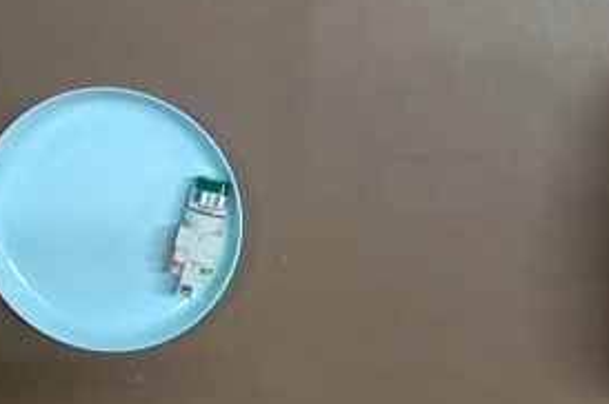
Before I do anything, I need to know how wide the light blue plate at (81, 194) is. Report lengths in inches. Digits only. 7.3
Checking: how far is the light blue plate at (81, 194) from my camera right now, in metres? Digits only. 0.603
